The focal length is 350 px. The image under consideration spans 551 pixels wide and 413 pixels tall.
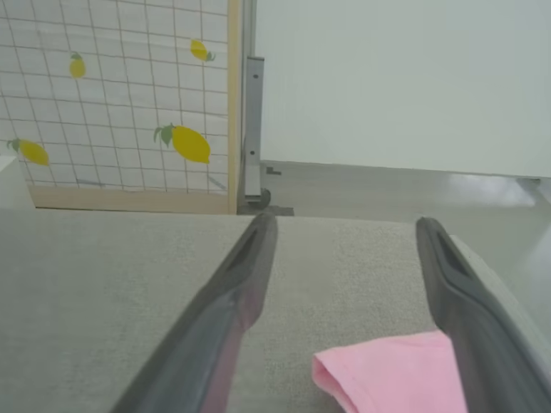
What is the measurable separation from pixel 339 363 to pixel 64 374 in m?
0.164

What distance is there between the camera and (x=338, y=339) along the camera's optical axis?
26.2 centimetres

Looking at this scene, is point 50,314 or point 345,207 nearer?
point 50,314

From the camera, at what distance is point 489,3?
0.787m

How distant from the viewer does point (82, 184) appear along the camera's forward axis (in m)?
0.900

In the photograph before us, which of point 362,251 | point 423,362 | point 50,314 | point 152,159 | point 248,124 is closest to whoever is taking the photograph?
point 423,362

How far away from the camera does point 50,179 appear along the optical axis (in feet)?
2.920

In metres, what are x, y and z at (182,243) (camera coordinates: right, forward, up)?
(-0.083, 0.340, -0.033)

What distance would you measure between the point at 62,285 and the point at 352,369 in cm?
22.2

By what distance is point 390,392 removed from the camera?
0.189 metres

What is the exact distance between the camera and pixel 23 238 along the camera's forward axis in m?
0.334

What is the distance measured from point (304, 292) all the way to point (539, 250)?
0.926 m

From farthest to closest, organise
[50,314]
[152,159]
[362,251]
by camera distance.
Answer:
[152,159], [362,251], [50,314]

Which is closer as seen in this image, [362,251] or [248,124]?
[362,251]

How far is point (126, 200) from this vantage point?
926mm

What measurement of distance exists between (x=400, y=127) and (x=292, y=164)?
371 millimetres

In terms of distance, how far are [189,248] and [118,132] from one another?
58.7cm

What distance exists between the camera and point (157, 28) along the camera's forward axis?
694 mm

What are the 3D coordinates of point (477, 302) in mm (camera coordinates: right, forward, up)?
(44, 72, -21)

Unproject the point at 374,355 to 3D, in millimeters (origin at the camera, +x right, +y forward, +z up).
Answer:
(60, 209, -90)

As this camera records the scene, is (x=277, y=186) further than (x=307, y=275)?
Yes

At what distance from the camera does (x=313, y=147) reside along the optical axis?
102.6 cm

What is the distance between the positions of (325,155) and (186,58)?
475mm
